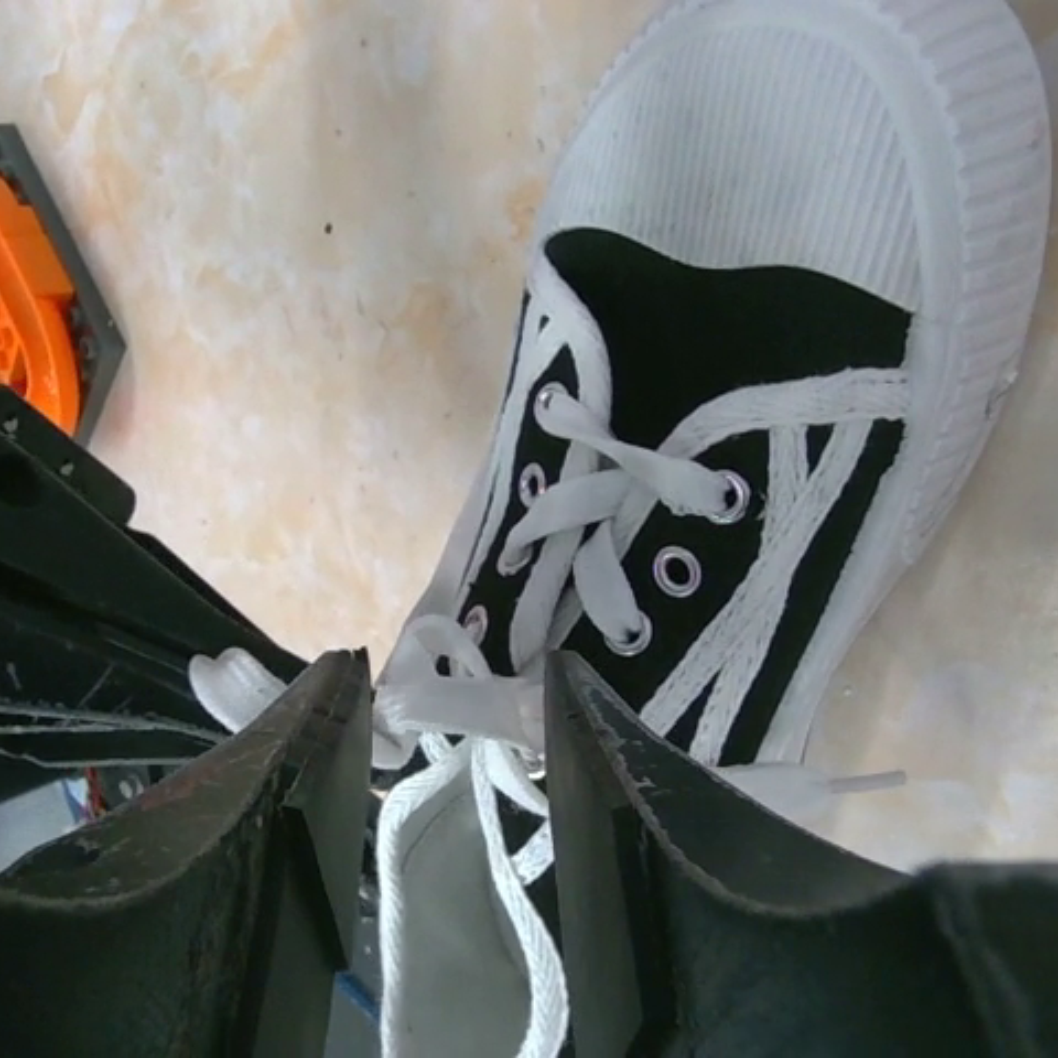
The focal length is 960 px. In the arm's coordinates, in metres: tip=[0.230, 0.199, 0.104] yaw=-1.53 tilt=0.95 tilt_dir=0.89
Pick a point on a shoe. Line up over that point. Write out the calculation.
Shoe: pixel (790, 230)
Where the gripper would land: (579, 616)
Error right in the picture ≈ 0.025 m
Error up in the picture ≈ 0.066 m
Picture right, in the arm's axes = (cos(yaw), sin(yaw)) = (cos(-1.53), sin(-1.53)) = (0.041, -0.999)
Picture up, in the arm's axes = (-sin(yaw), cos(yaw)) = (0.999, 0.041)
Move = error right × picture right + error up × picture up = 0.025 × (0.041, -0.999) + 0.066 × (0.999, 0.041) = (0.067, -0.022) m
Target = tip + move = (0.230, 0.199) + (0.067, -0.022) = (0.297, 0.177) m
Length of the move = √(0.067² + (-0.022)²) = 0.071 m
Lined up before moving (within 0.02 m)? 0.071 ≥ 0.02, so no
